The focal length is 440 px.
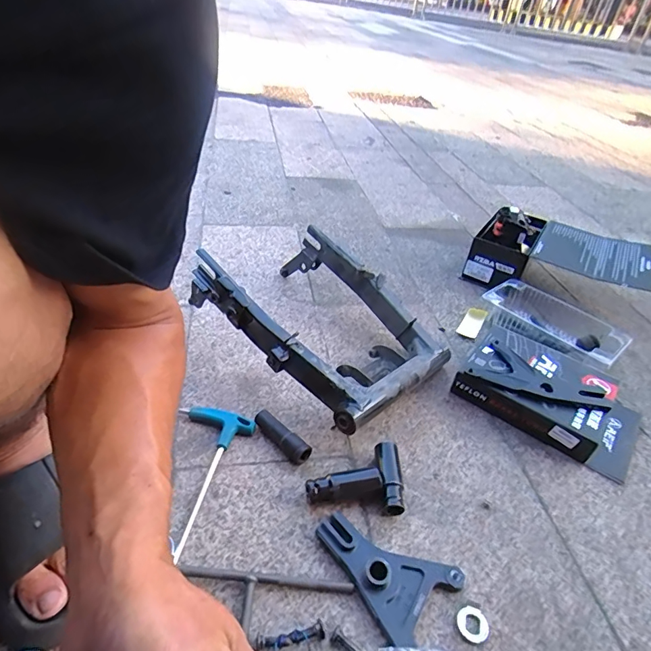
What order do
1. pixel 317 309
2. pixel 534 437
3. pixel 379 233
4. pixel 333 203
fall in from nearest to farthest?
1. pixel 534 437
2. pixel 317 309
3. pixel 379 233
4. pixel 333 203

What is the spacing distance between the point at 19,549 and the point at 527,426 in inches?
21.43

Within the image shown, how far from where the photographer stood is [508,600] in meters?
0.41

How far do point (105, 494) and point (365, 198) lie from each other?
0.98 meters

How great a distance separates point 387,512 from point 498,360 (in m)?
0.27

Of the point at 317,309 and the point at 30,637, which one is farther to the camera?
the point at 317,309

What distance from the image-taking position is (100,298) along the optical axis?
27.7cm

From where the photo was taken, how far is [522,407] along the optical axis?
21.77 inches

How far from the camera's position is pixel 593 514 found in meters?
0.49

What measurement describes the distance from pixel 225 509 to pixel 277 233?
59.6 centimetres

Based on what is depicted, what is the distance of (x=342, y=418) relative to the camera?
500mm

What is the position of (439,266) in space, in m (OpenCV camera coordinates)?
(0.225, -0.116, 0.874)

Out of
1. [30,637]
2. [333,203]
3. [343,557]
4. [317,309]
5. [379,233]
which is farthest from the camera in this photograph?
[333,203]

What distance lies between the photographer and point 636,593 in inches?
16.73

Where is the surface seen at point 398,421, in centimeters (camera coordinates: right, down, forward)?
(9.2, 12.3, 56.5)

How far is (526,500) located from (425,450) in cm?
11.9

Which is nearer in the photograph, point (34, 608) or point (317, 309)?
point (34, 608)

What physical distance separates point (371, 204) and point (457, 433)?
0.67 metres

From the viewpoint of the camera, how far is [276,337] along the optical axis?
52.9 centimetres

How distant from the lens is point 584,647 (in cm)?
38.4

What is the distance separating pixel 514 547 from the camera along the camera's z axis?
0.45m

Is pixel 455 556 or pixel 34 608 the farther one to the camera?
pixel 455 556

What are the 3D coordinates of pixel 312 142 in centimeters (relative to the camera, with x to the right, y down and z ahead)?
(-4.1, -57.1, 138.1)
